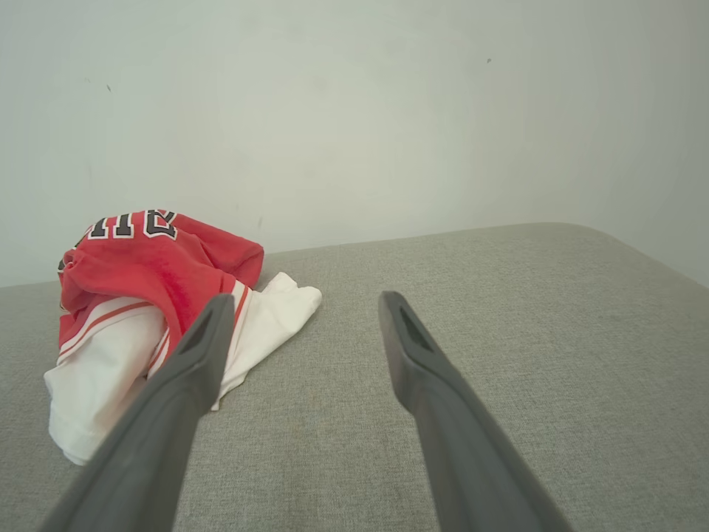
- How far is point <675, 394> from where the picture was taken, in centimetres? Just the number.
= 23.0
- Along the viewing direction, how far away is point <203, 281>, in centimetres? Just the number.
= 26.3
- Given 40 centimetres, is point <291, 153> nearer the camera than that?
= nope
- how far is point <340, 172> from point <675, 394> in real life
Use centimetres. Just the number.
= 51.1
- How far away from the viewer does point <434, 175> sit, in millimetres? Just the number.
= 633
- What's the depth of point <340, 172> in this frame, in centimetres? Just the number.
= 62.2
